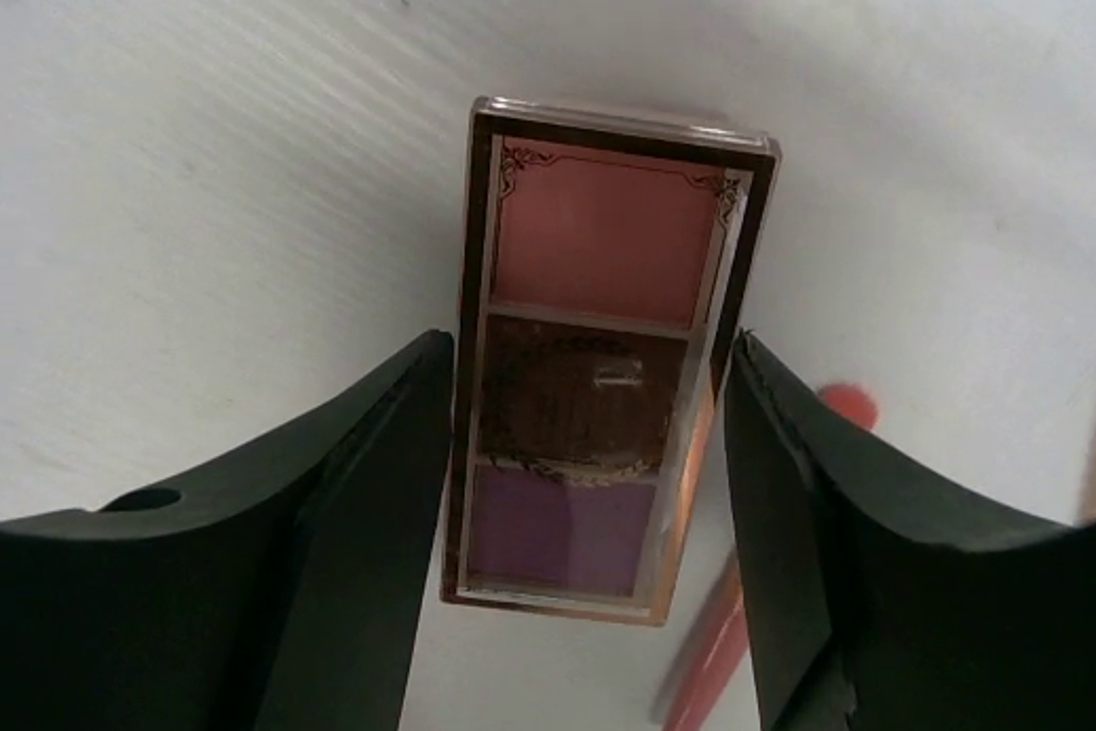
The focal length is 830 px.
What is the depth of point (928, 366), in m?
0.170
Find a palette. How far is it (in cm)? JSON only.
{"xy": [613, 225], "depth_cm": 13.2}
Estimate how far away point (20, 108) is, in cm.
15.3
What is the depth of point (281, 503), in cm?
7.4
